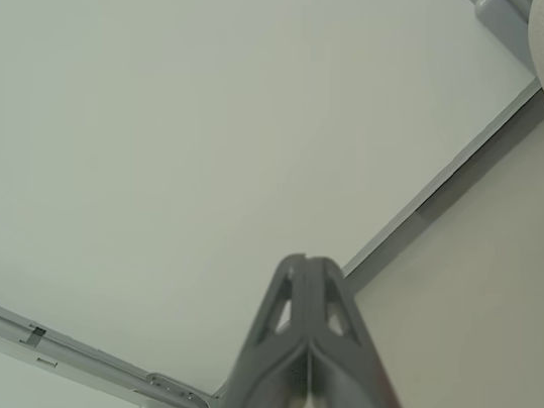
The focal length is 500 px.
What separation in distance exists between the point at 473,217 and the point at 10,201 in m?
0.794

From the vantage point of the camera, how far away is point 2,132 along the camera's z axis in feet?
2.651

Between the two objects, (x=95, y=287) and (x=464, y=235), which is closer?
(x=464, y=235)

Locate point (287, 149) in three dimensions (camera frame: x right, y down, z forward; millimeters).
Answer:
(26, -89, 826)

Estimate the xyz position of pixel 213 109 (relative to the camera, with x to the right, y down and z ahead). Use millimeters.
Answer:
(-91, -148, 792)

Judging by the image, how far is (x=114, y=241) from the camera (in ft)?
3.013

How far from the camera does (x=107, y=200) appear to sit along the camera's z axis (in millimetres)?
873

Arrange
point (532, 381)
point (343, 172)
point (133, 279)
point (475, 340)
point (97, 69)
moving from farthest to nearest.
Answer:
point (133, 279)
point (343, 172)
point (97, 69)
point (475, 340)
point (532, 381)

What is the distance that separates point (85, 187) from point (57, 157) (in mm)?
67

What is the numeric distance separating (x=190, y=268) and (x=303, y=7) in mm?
505

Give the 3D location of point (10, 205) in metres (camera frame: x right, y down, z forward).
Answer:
(-0.452, 0.003, 0.875)

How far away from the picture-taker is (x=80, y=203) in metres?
0.875

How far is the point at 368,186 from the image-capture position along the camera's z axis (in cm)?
85.9

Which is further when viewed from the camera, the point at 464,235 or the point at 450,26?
the point at 464,235

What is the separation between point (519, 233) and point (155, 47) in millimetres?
603

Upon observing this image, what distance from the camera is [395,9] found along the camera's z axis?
71.6 cm

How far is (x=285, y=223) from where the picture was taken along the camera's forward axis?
899mm

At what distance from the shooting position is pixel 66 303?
991mm

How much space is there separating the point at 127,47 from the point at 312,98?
28.4 cm

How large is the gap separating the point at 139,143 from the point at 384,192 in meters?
0.420

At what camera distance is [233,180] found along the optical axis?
853mm

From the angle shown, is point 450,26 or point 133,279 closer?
point 450,26

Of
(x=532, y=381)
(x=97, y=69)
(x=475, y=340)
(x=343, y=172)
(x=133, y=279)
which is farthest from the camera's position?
(x=133, y=279)
